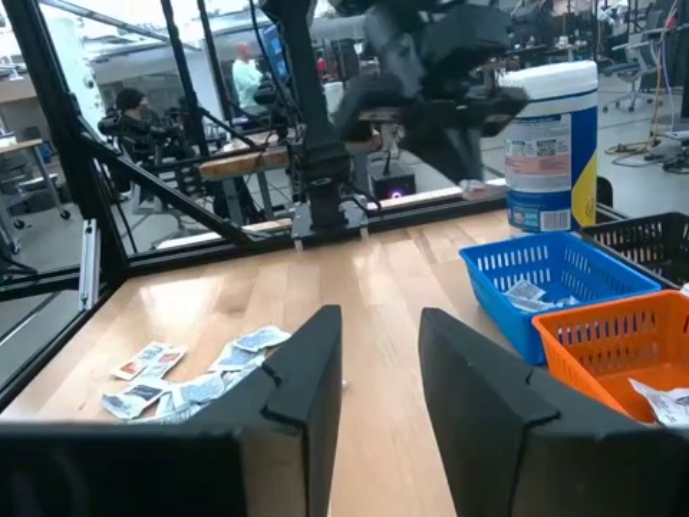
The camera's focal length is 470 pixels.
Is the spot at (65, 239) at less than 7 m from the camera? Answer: Yes
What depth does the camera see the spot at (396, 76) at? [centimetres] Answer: It's 40.5 cm away.
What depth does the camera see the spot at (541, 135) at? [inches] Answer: I'd say 21.3 in.
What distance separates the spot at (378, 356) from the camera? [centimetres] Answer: Depth: 44.4 cm.
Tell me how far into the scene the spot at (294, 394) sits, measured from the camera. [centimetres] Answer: About 6.5 cm from the camera.
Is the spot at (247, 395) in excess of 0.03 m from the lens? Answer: Yes
